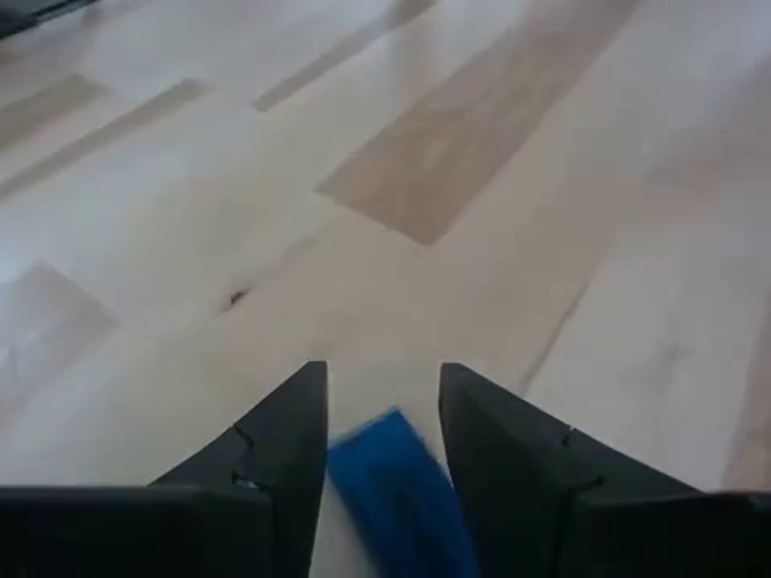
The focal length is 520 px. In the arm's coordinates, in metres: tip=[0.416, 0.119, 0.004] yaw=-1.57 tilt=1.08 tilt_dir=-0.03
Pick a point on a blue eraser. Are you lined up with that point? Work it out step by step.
Blue eraser: at (391, 480)
Spot straight below the gripper: (378, 417)
Gap right in the image ≈ 0.002 m
Gap up in the image ≈ -0.015 m
Image right, in the arm's axes = (cos(yaw), sin(yaw)) = (cos(-1.57), sin(-1.57)) = (0.001, -1.000)
Image up, in the arm's axes = (-sin(yaw), cos(yaw)) = (1.000, 0.001)
Move = gap right × image right + gap up × image up = 0.002 × (0.001, -1.000) + (-0.015) × (1.000, 0.001) = (-0.015, -0.002) m
Goal = tip + move = (0.416, 0.119) + (-0.015, -0.002) = (0.401, 0.117) m
Length of the move = √((-0.015)² + (-0.002)²) = 0.015 m
Lined up (within 0.02 m)? 0.015 < 0.02, so yes
